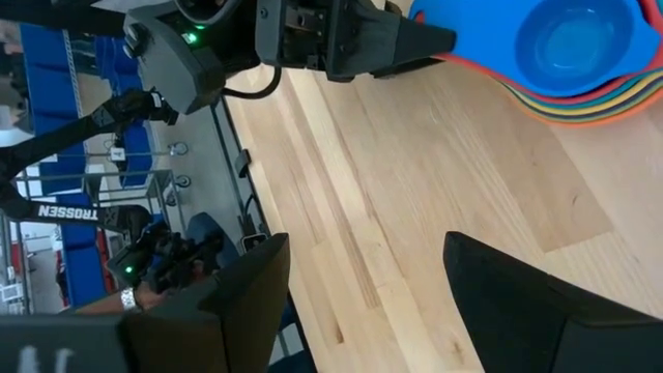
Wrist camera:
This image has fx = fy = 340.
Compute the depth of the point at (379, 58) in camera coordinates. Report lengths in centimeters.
The camera is 23.9 centimeters from the point at (379, 58).
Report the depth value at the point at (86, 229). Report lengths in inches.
I'd estimate 111.5 inches.
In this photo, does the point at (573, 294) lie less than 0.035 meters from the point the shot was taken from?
no
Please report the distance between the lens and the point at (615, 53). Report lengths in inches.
Somewhere near 7.5 inches.
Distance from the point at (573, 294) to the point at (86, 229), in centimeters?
Roughly 352.0 centimeters in a straight line.
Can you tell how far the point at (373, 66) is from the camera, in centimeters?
It's about 24.1 centimeters away.
